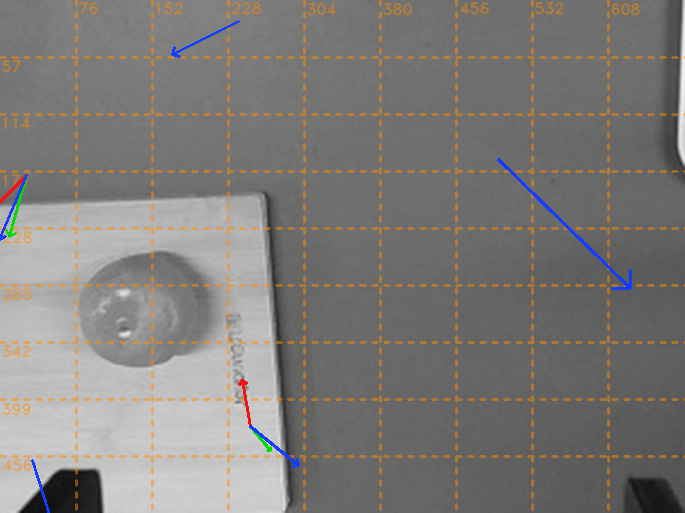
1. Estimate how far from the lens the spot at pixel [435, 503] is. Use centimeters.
67.2cm
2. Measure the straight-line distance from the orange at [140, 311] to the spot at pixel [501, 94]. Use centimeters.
27.9cm
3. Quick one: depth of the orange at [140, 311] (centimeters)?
58.4cm
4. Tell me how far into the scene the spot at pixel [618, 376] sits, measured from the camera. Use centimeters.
63.8cm
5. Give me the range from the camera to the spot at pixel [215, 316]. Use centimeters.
64.1cm
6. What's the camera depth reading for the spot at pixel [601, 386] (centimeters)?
64.0cm
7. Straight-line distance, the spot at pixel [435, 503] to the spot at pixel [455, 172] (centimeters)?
25.0cm
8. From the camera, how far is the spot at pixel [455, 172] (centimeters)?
61.3cm
